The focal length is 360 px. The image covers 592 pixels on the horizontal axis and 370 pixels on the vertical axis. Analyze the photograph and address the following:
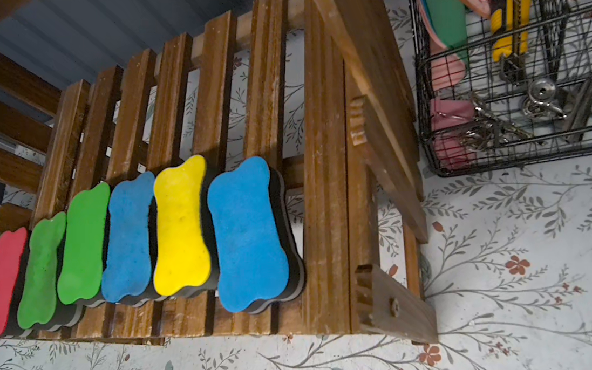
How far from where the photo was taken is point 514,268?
0.26 meters

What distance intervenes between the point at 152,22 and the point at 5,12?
41.0 cm

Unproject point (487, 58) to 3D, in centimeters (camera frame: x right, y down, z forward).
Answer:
(17.4, -10.5, 33.6)

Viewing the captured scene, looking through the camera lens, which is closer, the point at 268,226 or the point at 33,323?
the point at 268,226

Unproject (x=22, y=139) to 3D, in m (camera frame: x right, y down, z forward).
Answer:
(-0.230, -0.033, 0.326)

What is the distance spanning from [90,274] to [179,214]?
7.2cm

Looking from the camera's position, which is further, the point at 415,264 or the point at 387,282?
the point at 415,264

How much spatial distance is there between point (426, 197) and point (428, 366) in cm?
13.3

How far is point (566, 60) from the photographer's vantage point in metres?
0.30

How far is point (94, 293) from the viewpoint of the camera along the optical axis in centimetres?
21.7

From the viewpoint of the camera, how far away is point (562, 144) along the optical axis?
0.916 feet

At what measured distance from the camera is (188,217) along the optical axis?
0.661 feet

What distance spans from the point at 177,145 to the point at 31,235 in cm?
12.4

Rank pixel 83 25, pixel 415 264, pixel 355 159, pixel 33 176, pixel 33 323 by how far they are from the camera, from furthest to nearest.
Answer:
pixel 83 25, pixel 33 176, pixel 415 264, pixel 33 323, pixel 355 159

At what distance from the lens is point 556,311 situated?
0.24 meters

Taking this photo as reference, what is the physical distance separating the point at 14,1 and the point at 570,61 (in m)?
0.37

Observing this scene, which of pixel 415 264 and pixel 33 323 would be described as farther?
pixel 415 264

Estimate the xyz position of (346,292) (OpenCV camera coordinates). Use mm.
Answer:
(23, 46, 161)

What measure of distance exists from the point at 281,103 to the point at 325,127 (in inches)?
1.55

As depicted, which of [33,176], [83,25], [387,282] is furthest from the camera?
[83,25]

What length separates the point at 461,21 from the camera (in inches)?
12.92

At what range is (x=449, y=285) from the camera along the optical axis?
11.06 inches

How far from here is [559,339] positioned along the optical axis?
0.23m
